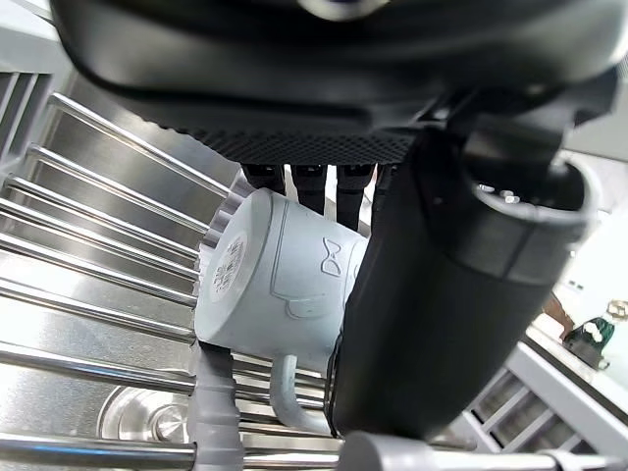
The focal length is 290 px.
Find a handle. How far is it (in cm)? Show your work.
Location: (289, 397)
Edges: (274, 360), (306, 431)
Span in pixels = sqrt((306 - 274)^2 + (431 - 360)^2) = 78 px
True span ≈ 2.8 cm
Depth = focal length * true span / span in pixels = 290 * 2.8 / 78 = 10.4 cm
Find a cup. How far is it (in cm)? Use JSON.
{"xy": [276, 280], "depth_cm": 9.1}
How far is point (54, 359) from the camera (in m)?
0.124
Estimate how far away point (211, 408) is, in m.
0.096
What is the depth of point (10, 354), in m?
0.120
